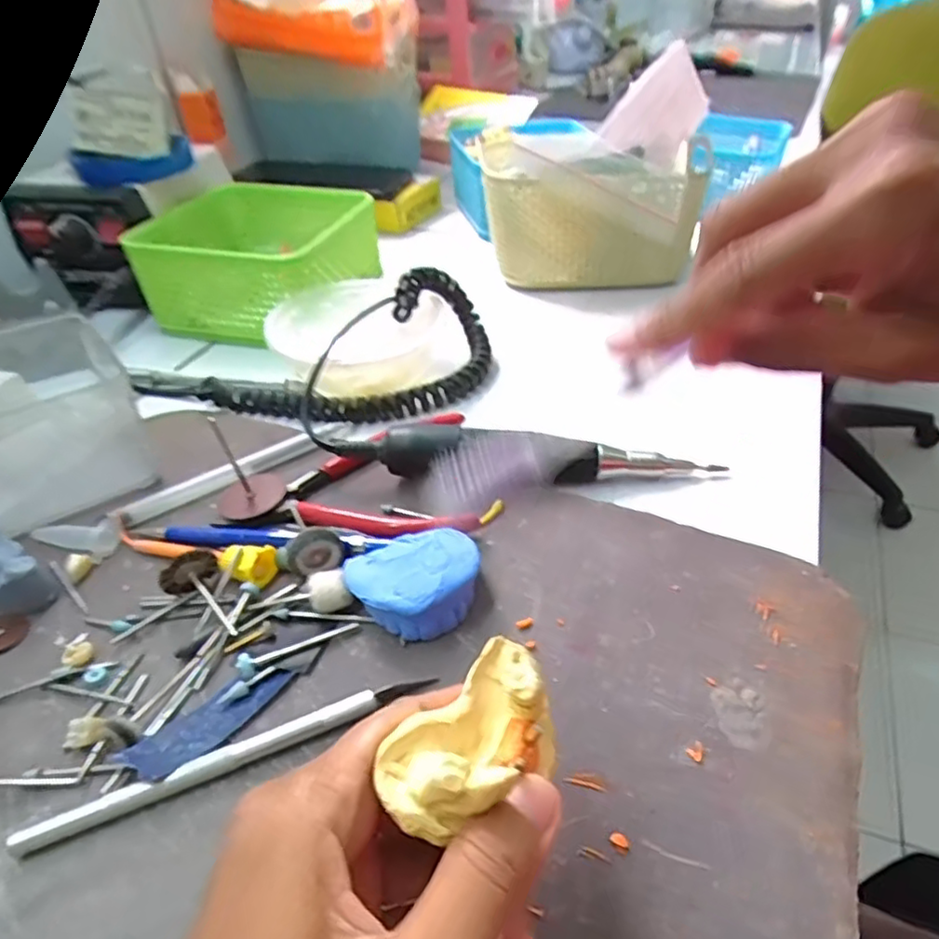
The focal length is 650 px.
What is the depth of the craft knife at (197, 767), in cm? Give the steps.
Edges: (8, 851), (432, 678)
True size across the view ~ 15.8 cm
Size in the image = sqrt((432 - 8)**2 + (851 - 678)**2) = 458 px
Distance from the camera = focal length * true size / size in the image = 650 * 15.8 / 458 = 22.4 cm
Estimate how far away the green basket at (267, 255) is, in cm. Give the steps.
Edges: (148, 309), (374, 203)
True size across the view ~ 17.7 cm
Size in the image = sqrt((374 - 148)**2 + (309 - 203)**2) = 250 px
Distance from the camera = focal length * true size / size in the image = 650 * 17.7 / 250 = 46.0 cm
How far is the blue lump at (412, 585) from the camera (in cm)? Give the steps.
Edges: (342, 574), (479, 574)
True size across the view ~ 5.7 cm
Size in the image = 479 - 342 = 137 px
Distance from the camera = focal length * true size / size in the image = 650 * 5.7 / 137 = 27.0 cm
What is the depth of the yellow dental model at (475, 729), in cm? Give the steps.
Edges: (386, 814), (540, 669)
True size across the view ~ 5.6 cm
Size in the image = sqrt((540 - 386)**2 + (814 - 669)**2) = 212 px
Distance from the camera = focal length * true size / size in the image = 650 * 5.6 / 212 = 17.2 cm
